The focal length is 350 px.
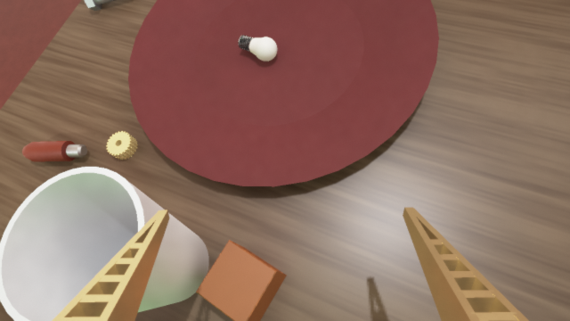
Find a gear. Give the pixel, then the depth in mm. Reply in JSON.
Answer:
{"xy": [122, 145], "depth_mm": 286}

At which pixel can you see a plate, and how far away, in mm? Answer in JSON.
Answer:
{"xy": [286, 99], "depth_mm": 283}

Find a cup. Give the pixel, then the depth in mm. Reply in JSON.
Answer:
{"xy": [85, 241], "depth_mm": 203}

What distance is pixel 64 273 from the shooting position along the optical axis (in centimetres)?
18.7

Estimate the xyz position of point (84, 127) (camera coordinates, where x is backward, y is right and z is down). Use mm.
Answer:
(-313, -182, -30)

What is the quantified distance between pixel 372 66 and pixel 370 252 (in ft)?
0.47

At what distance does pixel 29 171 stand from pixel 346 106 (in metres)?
0.28

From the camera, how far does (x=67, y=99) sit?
330 millimetres

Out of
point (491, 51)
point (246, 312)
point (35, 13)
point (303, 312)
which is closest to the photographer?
point (246, 312)

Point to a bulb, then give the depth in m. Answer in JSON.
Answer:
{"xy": [258, 46], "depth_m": 0.285}

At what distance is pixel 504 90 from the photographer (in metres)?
0.26

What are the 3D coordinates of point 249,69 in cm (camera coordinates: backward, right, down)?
(-30.0, -3.0, -7.8)

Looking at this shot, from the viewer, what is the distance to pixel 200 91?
30.1 cm

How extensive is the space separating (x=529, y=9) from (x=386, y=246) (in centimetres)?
22.6

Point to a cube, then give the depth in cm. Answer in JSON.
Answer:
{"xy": [240, 283], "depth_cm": 20.3}

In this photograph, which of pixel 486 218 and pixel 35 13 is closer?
pixel 486 218

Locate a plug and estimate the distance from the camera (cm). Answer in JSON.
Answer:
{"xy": [53, 151], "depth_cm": 28.8}

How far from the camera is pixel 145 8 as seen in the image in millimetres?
358

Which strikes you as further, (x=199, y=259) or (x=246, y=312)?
(x=199, y=259)

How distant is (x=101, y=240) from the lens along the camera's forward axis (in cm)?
21.3

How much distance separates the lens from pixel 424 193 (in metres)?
0.24

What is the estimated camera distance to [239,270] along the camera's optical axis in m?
0.21

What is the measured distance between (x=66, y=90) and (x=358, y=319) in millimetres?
328
